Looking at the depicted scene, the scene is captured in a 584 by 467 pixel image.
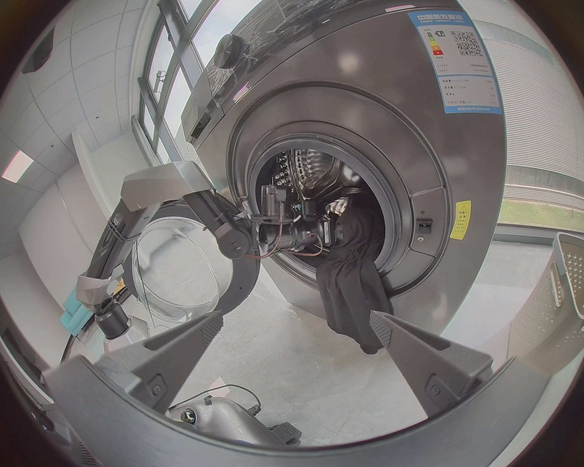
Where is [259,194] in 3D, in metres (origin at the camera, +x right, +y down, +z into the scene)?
(-0.074, -0.089, 0.348)

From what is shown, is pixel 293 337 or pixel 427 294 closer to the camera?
pixel 427 294

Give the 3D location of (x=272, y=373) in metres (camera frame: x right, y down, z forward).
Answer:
(-0.074, 0.511, 0.461)

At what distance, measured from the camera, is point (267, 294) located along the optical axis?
81.6cm

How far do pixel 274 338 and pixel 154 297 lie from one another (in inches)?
18.59

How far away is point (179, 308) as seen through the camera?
405 mm

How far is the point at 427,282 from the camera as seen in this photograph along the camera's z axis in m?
0.207

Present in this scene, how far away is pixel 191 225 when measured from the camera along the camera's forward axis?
34.7cm

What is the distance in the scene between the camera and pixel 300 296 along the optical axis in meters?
0.562

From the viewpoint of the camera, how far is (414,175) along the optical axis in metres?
0.147

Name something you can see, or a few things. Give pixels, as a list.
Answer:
- garment (350, 285)

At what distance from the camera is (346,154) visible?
0.179m

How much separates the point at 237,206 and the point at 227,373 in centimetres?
67.2

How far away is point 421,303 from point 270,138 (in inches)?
15.99

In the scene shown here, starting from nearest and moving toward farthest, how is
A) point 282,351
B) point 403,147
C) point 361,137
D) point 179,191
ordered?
point 403,147, point 361,137, point 179,191, point 282,351

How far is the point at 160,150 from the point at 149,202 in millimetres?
3307

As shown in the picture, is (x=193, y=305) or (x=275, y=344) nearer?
(x=193, y=305)

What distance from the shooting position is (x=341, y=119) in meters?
0.157
